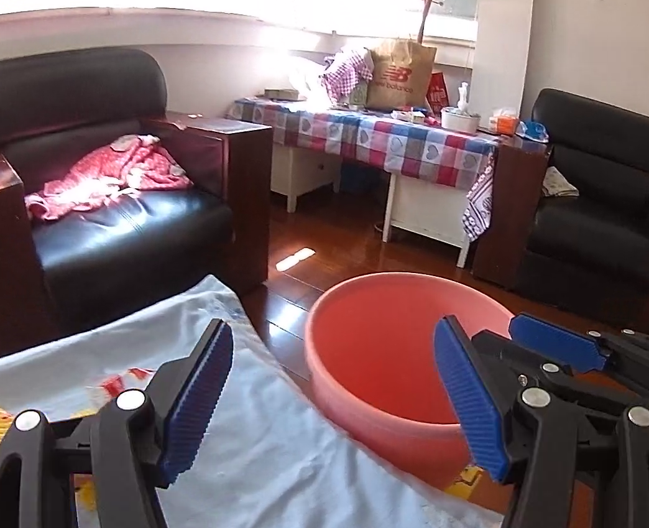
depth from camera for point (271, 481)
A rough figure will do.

25 centimeters

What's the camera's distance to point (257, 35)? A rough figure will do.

170 centimeters

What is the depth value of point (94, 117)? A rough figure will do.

108 centimeters

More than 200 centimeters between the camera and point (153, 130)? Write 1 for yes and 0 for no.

0

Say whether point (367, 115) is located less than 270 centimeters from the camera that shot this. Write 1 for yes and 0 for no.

1

